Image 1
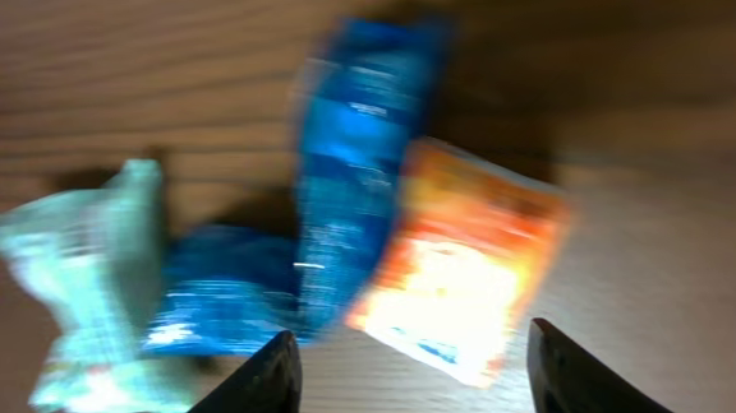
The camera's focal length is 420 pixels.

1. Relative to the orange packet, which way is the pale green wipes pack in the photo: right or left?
Left.
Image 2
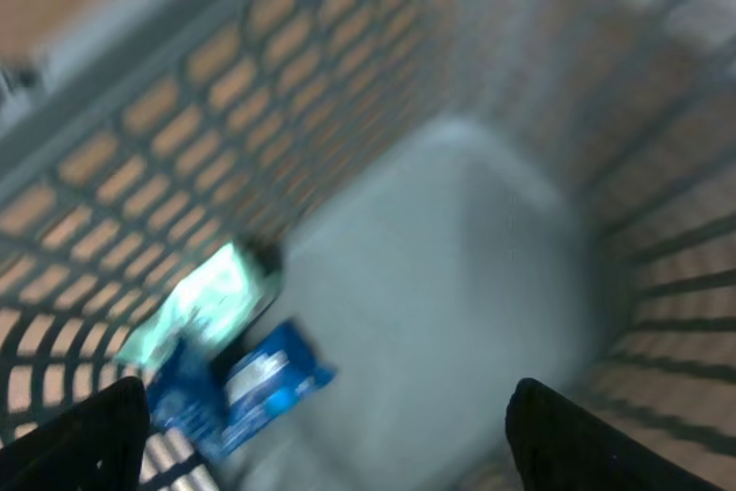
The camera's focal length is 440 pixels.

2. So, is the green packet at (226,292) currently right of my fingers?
No.
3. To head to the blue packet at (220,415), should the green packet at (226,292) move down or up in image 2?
Down.
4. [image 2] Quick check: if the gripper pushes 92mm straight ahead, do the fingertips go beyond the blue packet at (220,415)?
No.
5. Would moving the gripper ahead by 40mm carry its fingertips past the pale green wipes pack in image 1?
No.
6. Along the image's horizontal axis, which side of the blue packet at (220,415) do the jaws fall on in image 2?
Right.
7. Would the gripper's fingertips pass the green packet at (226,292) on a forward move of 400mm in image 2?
Yes.
